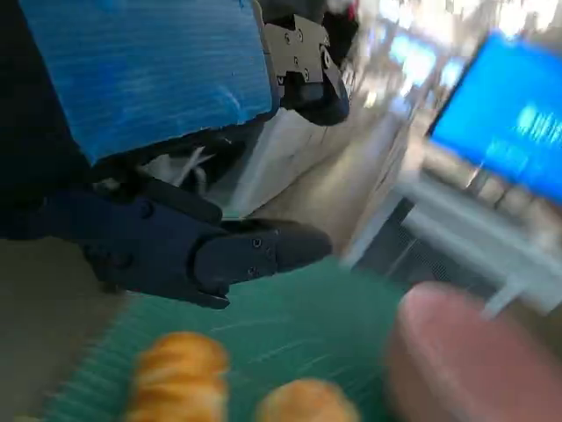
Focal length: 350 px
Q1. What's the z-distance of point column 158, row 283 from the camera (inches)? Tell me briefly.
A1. Looking through the camera, point column 158, row 283 is about 3.4 in away.

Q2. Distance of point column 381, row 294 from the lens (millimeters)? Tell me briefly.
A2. Point column 381, row 294 lies at roughly 531 mm from the camera.

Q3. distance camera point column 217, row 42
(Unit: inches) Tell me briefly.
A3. Seen from the camera, point column 217, row 42 lies at a depth of 2.5 in.

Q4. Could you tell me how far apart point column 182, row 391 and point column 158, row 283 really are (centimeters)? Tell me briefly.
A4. Point column 182, row 391 and point column 158, row 283 are 16.2 cm apart.

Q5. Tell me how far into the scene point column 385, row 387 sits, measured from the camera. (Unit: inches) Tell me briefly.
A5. The distance from the camera to point column 385, row 387 is 14.6 in.

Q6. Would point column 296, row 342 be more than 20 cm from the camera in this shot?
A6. Yes.

